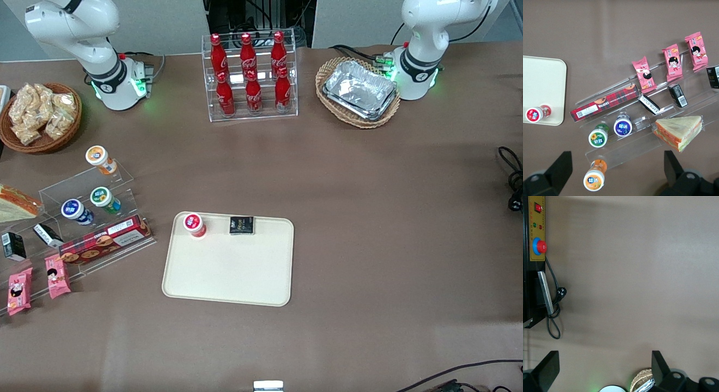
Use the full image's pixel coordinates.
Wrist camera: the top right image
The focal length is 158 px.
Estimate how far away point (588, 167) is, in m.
0.66
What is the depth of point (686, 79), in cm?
62.3
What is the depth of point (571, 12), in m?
0.60
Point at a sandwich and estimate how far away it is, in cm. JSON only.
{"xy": [679, 131], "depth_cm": 40.9}
